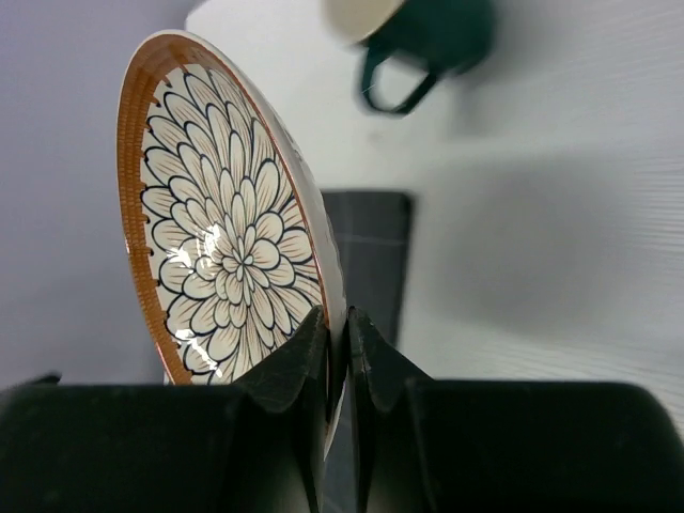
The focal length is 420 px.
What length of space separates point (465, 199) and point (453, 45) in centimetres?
10.7

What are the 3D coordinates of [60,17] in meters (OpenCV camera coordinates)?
(-0.419, -0.358, 0.628)

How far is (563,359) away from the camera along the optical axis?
263mm

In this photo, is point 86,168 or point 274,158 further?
point 86,168

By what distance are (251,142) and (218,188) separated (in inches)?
1.85

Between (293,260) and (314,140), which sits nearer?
(293,260)

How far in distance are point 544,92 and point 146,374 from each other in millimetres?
785

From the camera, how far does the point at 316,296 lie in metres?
0.170

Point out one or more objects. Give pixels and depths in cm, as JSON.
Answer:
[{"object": "plate", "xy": [224, 235], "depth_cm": 22.2}, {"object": "dark green mug", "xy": [428, 43], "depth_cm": 26.1}]

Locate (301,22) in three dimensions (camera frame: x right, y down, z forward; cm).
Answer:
(-4.2, -26.8, 48.3)

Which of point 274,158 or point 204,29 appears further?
point 204,29

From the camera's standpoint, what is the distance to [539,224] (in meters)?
0.278

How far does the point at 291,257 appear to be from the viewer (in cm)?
17.8

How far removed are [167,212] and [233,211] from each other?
7.2 centimetres

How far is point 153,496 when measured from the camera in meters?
0.030

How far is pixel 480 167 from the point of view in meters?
0.311

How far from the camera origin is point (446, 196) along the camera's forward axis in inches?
13.08

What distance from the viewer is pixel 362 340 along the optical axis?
10.6 cm
